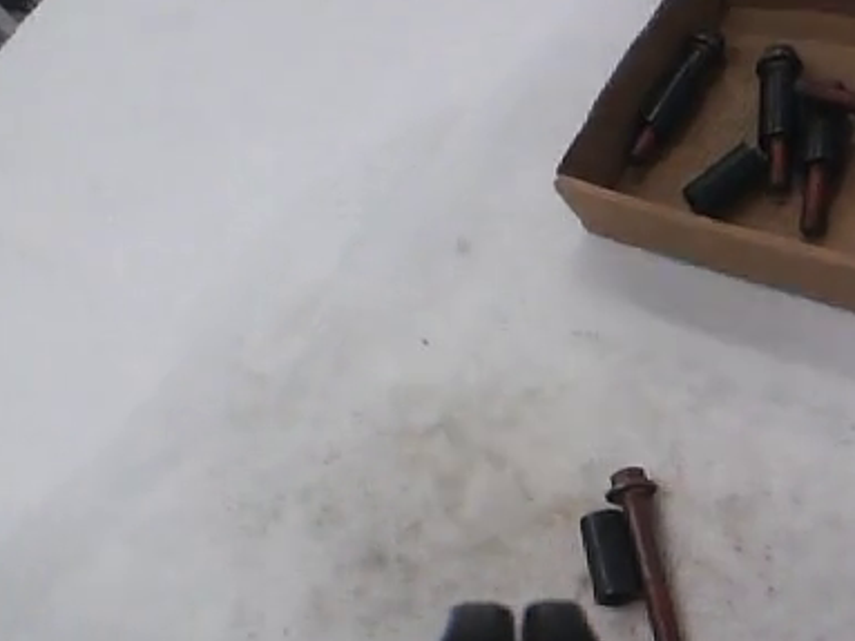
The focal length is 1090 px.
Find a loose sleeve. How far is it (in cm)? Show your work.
Location: (606, 557)
Endpoints: (601, 509), (622, 605)
Apparent size = √((622 - 601)² + (605 - 509)²) = 98 px
Actual size ≈ 3.7 cm
Depth = focal length · actual size / apparent size = 1090 · 3.7 / 98 = 41.2 cm
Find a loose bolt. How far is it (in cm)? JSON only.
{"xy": [650, 572], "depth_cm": 40.8}
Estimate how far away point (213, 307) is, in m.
0.582
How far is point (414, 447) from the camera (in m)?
0.490
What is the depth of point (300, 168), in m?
0.610
